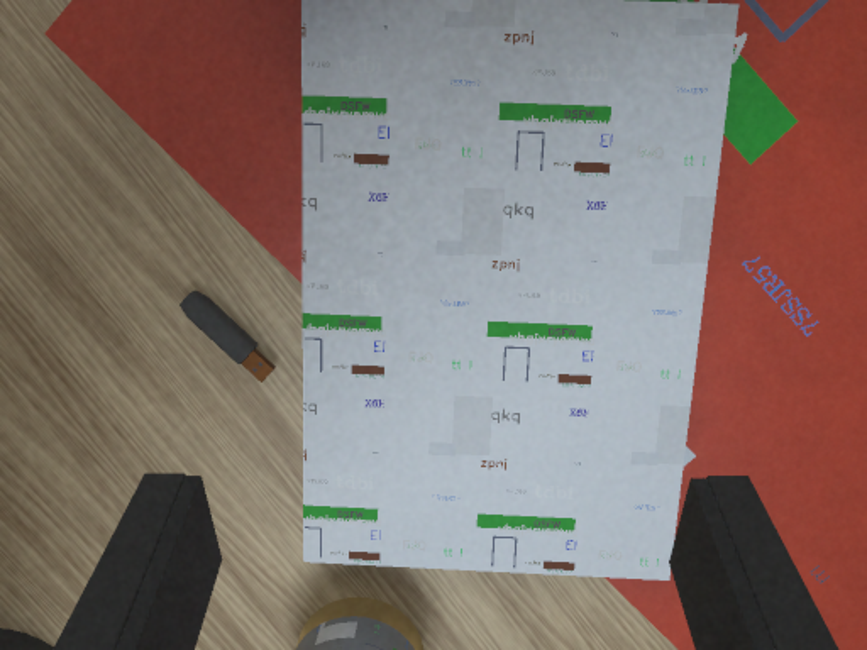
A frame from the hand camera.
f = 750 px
forward gap from fingertips along the tool axis to the book at (505, 276): 18.1 cm
forward gap from fingertips along the tool axis to the plug at (226, 334): 17.6 cm
forward gap from fingertips along the tool axis to point (476, 104): 20.4 cm
forward gap from fingertips along the tool axis to point (414, 644): 12.3 cm
forward gap from fingertips along the tool axis to point (473, 500): 14.7 cm
point (473, 500) offset from gripper (L/R): right: 1.3 cm
the plug at (226, 334) left or right of hand: left
